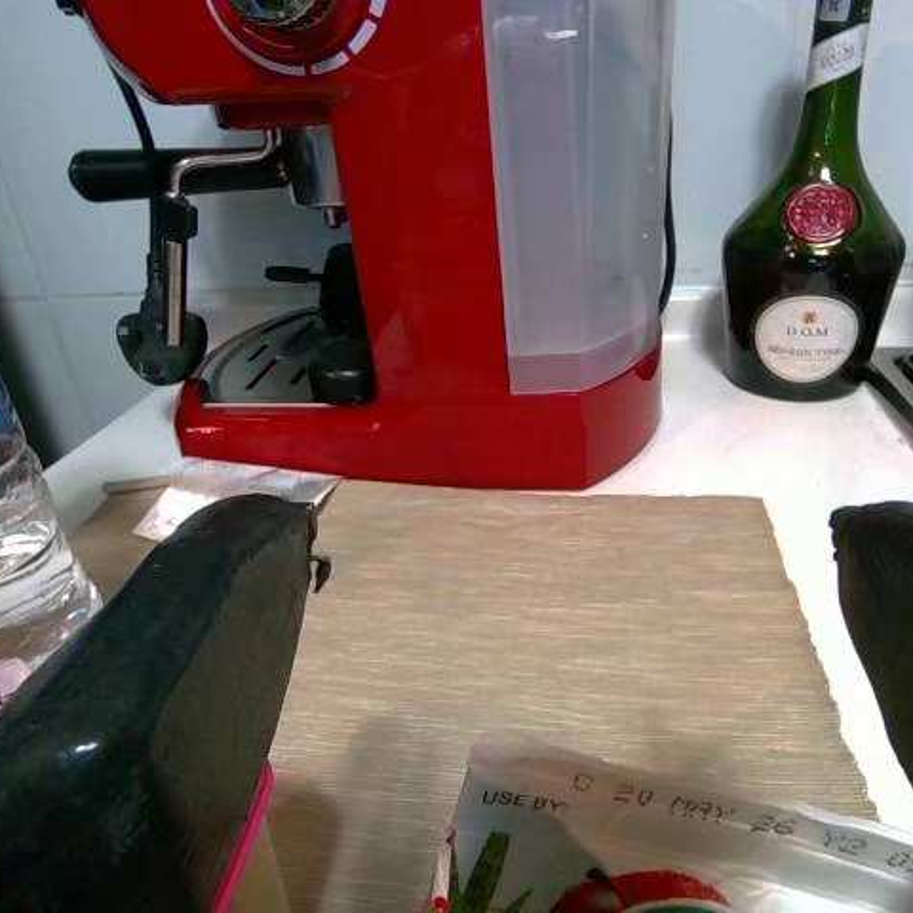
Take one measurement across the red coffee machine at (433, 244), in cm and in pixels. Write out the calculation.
Real span ≈ 24.3 cm
Opposite edges: (153, 244), (662, 244)
Span in the image = 662 − 153 = 509 px
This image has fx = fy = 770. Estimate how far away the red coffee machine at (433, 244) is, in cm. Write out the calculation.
Depth = focal length × real span ÷ span in the image = 770 × 24.3 ÷ 509 = 36.8 cm
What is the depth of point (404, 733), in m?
0.238
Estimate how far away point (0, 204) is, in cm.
56.9
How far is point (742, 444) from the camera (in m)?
0.408
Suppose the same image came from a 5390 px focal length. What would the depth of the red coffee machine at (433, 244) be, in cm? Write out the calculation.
Depth = focal length × real span ÷ span in the image = 5390 × 24.3 ÷ 509 = 257.3 cm
